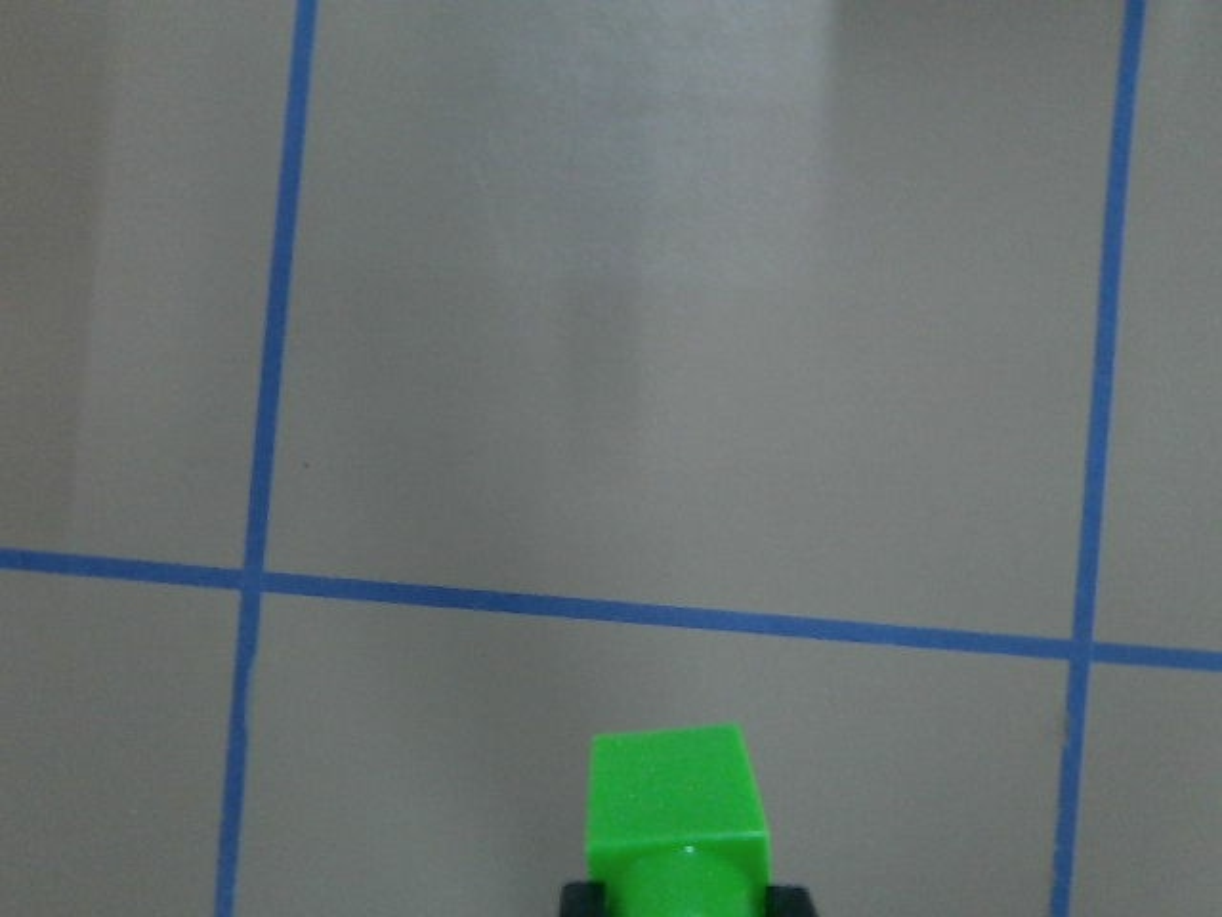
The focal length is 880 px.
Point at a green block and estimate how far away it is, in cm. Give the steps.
Pixel: (676, 830)
Endpoints: (589, 821), (764, 821)
Size in the image = 764 - 589 = 175 px
Real size ≈ 3.1 cm
Depth = focal length · real size / size in the image = 880 · 3.1 / 175 = 15.6 cm
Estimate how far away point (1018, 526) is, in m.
0.429
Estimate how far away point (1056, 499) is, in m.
0.429
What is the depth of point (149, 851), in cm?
42.1
